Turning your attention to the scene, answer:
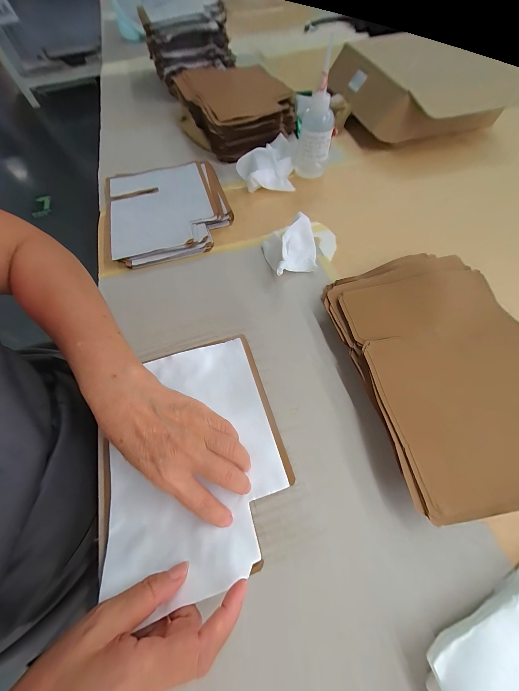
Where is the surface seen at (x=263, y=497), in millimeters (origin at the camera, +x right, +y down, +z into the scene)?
(4, 160, 235)

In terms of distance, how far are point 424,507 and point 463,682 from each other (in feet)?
0.35

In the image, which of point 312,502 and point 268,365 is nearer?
point 312,502

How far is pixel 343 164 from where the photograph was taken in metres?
0.47

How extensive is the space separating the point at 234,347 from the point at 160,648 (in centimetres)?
25.2

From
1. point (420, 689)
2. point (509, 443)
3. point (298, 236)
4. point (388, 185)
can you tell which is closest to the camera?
point (420, 689)

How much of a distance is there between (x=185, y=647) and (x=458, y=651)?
209mm

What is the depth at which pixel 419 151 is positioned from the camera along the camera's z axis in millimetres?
500

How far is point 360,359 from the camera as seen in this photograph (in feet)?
0.89

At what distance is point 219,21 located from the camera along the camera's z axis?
490mm

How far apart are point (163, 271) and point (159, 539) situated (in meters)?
0.35

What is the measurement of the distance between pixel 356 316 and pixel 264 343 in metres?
0.13

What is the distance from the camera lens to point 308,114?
0.40 metres

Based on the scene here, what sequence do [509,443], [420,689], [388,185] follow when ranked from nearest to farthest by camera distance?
1. [420,689]
2. [509,443]
3. [388,185]

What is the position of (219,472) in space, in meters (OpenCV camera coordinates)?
(-0.035, 0.111, 0.195)

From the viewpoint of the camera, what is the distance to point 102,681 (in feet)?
0.43

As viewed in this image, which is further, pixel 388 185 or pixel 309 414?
pixel 388 185

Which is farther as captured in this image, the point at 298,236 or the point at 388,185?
the point at 388,185

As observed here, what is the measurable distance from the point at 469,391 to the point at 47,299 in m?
0.45

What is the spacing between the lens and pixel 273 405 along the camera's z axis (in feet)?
0.91

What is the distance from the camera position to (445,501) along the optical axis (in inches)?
8.11

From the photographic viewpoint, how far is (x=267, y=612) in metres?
0.20

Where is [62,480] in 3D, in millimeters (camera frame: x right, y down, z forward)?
(-221, 152, 252)
